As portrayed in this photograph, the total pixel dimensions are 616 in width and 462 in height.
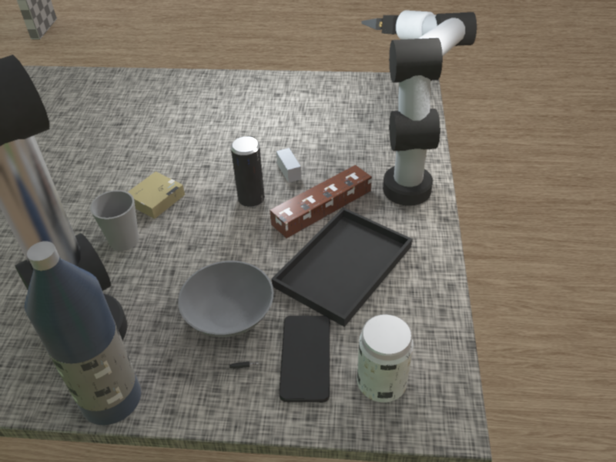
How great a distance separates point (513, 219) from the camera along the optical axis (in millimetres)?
2341

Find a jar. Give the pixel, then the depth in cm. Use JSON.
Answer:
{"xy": [384, 358], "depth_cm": 80.5}

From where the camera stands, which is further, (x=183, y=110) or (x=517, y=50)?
(x=517, y=50)

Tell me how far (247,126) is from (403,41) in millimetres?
463

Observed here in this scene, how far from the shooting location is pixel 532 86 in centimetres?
301.3

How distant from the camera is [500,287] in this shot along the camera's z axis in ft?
6.900

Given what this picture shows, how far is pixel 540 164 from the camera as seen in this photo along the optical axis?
8.455 ft

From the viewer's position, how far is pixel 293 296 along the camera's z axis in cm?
101.9

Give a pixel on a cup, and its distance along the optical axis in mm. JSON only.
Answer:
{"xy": [120, 225], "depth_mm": 1063}

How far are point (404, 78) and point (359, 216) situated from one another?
258 millimetres

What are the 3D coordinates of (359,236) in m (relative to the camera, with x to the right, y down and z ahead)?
(0.094, 0.011, 1.120)

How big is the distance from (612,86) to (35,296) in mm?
3019

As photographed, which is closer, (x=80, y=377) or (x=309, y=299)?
(x=80, y=377)

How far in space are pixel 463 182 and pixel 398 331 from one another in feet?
5.879

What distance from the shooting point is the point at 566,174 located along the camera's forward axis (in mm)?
2526

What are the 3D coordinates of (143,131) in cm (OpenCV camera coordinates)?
(-37.1, -22.5, 138.2)

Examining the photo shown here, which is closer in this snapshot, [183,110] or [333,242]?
[333,242]

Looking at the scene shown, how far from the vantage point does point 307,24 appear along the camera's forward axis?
139.87 inches

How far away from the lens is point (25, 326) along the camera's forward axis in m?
0.997
